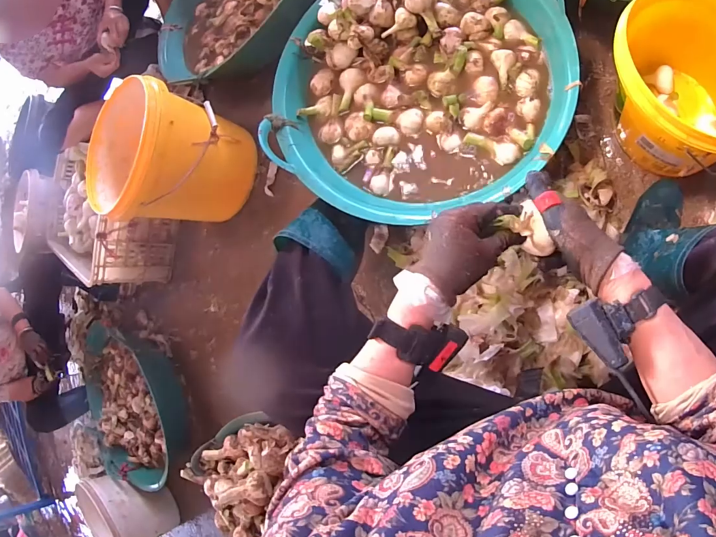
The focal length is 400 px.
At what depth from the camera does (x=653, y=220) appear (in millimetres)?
511

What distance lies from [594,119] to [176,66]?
1.040 metres

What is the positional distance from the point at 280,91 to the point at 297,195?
0.241 meters

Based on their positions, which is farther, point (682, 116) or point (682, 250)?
point (682, 116)

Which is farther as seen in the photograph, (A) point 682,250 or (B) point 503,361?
(B) point 503,361

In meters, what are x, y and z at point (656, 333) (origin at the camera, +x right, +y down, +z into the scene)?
(0.261, 0.065, 0.284)

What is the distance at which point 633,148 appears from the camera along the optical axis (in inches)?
21.24

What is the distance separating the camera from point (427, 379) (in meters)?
0.491

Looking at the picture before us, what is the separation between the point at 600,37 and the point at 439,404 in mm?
700

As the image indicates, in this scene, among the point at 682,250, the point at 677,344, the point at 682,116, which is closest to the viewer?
the point at 677,344

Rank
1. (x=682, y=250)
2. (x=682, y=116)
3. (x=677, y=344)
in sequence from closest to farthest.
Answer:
(x=677, y=344) → (x=682, y=250) → (x=682, y=116)

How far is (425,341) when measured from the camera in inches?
15.16

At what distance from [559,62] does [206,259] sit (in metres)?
0.946

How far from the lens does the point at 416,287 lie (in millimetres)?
377

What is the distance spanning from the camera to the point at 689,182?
52.0 cm

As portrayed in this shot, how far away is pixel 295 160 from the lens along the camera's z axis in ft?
2.245

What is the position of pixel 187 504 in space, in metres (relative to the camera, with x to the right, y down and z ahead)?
(-0.606, 0.769, 1.080)

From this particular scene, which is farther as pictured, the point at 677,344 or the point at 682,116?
the point at 682,116

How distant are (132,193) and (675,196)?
0.958 m

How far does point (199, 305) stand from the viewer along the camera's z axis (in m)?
1.040

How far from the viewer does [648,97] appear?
349 mm

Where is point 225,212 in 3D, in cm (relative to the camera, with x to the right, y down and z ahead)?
(-33.0, -13.0, 94.8)

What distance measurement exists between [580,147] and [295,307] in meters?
0.541
